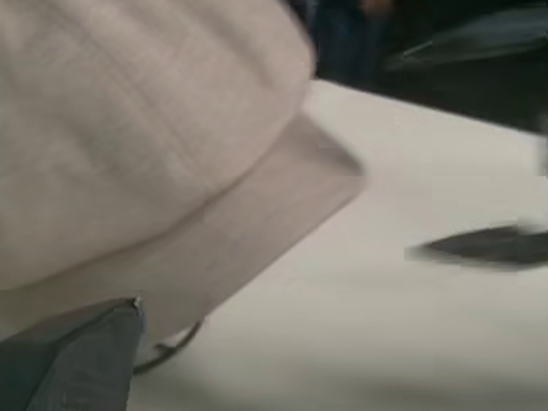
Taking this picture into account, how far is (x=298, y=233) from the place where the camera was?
250 mm

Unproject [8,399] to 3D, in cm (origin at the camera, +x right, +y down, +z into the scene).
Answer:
(-2.5, 1.9, 6.7)

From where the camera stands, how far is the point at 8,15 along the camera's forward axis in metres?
0.231

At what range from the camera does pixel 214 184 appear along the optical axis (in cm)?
23.0

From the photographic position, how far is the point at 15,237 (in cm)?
22.3

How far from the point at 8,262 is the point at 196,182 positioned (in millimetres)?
65

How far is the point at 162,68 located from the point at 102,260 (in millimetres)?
66

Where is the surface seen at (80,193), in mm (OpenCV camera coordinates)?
(-60, -3, 223)

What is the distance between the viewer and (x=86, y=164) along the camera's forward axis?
223 mm

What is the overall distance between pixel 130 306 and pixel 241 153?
0.462 ft

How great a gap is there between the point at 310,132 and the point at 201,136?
0.069 m

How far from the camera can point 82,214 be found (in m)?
0.223

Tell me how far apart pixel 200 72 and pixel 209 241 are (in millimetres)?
56

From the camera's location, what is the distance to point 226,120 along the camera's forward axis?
0.237 meters

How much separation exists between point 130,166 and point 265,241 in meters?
0.053

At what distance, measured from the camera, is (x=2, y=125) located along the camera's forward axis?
0.733ft

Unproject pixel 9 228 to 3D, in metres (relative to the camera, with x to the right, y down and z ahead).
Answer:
(-0.082, 0.008, 0.222)

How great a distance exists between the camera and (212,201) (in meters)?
0.239
